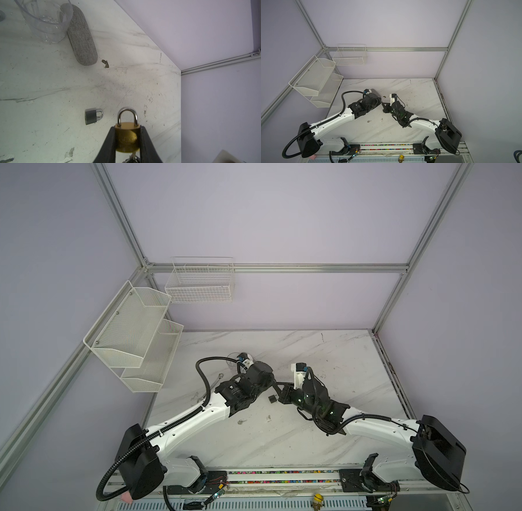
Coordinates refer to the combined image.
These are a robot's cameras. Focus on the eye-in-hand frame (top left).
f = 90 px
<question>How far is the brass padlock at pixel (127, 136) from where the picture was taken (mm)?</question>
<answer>73 mm</answer>
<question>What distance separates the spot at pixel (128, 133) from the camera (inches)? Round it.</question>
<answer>3 in</answer>
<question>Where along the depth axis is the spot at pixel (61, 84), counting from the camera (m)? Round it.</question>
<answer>0.23 m</answer>
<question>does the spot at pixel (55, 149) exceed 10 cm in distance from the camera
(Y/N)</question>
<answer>Y</answer>
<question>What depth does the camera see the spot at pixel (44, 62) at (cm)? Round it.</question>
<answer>22 cm</answer>
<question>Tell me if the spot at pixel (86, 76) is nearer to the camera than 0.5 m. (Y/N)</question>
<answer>Y</answer>
